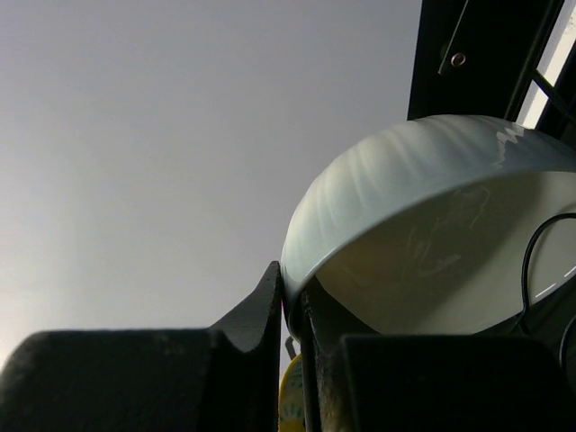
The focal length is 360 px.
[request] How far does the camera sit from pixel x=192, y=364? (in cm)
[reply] around 3.2 cm
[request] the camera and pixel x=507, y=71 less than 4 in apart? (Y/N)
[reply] N
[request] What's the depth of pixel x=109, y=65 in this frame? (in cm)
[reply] around 33.2 cm
